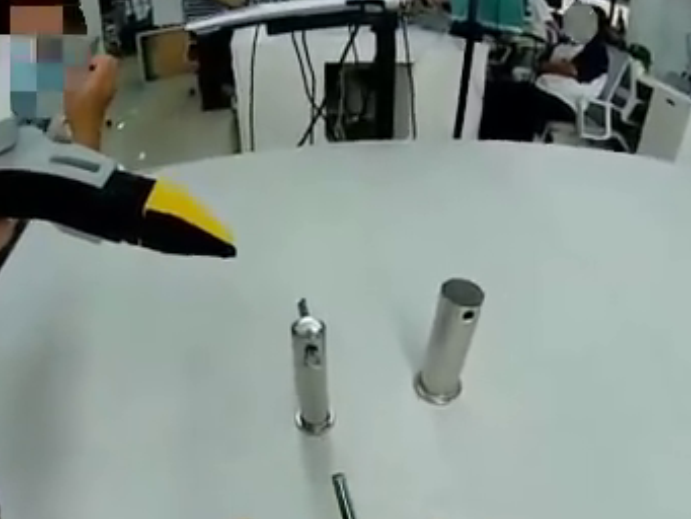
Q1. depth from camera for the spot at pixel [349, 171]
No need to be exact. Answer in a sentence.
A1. Relative to the camera, the spot at pixel [349, 171] sits at a depth of 43 cm.

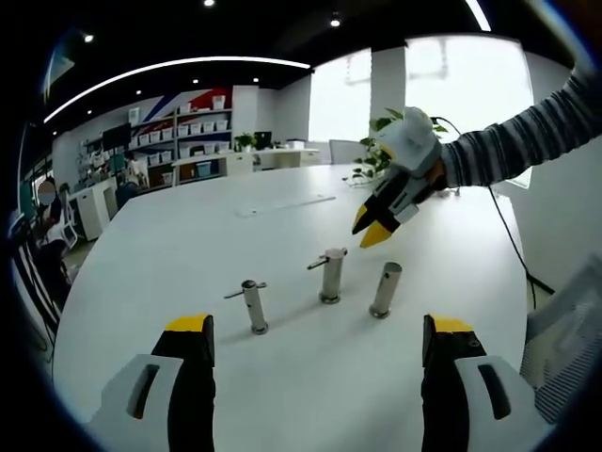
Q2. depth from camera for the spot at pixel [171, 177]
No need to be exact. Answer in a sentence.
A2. Relative to the camera, the spot at pixel [171, 177] sits at a depth of 362 cm.

